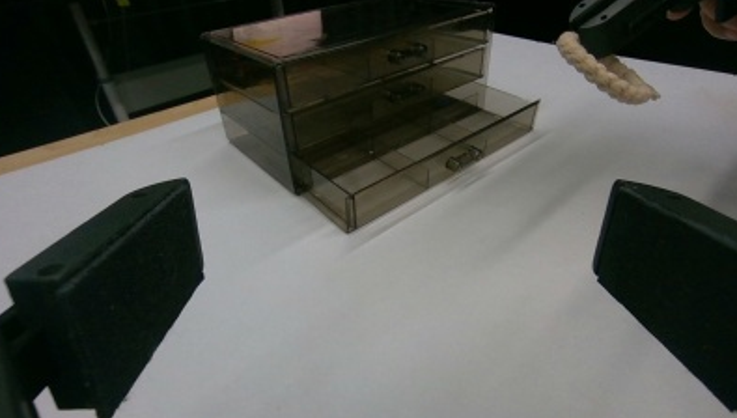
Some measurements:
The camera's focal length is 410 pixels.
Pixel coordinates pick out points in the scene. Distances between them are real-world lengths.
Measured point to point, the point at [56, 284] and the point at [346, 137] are 0.288 metres apart.
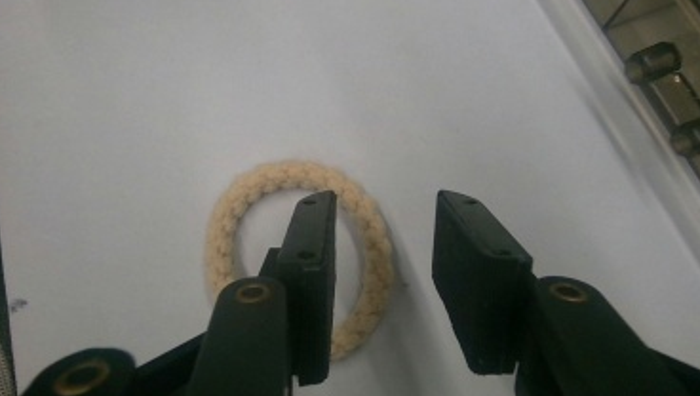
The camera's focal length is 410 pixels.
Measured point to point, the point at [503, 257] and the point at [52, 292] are 0.129 metres apart.
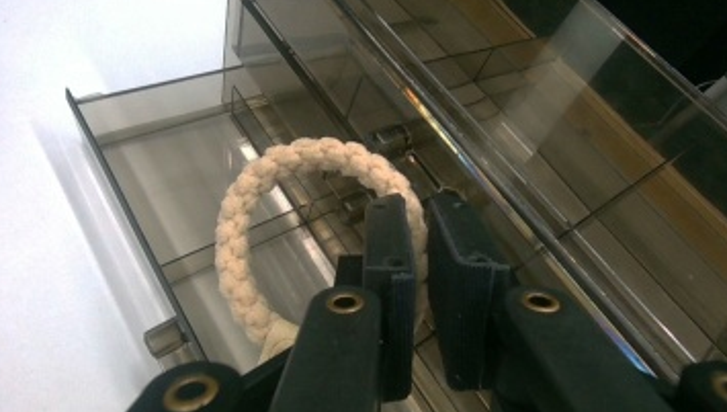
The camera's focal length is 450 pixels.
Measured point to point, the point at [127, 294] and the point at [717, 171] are 0.230 metres apart.
